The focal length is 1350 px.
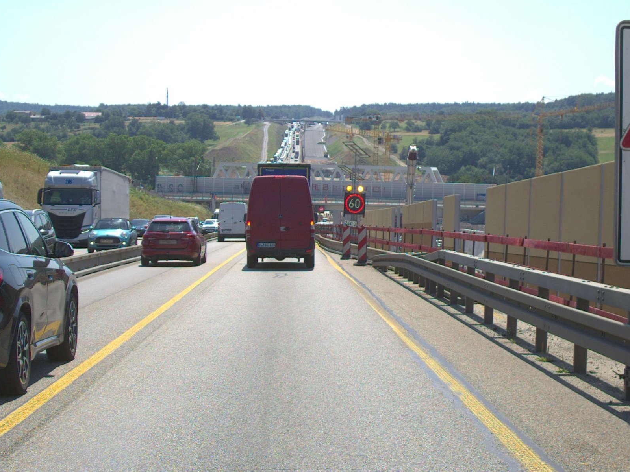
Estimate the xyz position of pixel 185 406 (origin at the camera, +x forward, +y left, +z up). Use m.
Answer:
(10.73, 1.03, -1.35)

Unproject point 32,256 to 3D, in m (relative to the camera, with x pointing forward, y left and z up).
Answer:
(11.83, 2.48, -0.18)

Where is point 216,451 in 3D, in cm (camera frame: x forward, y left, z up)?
(867, 63, -138)

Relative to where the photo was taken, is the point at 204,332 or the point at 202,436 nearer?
the point at 202,436

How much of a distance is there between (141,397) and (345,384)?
6.87 feet

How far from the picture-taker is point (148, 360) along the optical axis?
13995 millimetres

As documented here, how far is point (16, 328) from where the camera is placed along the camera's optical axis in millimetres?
10457

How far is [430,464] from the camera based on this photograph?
8.34 m

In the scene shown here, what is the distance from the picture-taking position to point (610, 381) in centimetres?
1275

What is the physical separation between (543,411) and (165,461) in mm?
3550

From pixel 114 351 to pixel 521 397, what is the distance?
5157 millimetres

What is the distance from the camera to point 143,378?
12.4 m

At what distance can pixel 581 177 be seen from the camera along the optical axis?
124ft

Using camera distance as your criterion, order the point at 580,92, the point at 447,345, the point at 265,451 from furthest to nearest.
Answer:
the point at 447,345
the point at 580,92
the point at 265,451

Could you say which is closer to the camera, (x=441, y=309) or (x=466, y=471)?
(x=466, y=471)

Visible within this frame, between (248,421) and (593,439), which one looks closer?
(593,439)

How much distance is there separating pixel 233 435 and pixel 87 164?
197 ft

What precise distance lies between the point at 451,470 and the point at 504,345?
800 centimetres

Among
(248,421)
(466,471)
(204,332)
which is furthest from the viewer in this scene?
(204,332)

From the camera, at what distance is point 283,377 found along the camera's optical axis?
12.5m

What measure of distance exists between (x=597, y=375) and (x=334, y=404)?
3.55 metres

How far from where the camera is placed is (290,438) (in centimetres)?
913

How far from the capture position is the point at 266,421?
32.6 feet
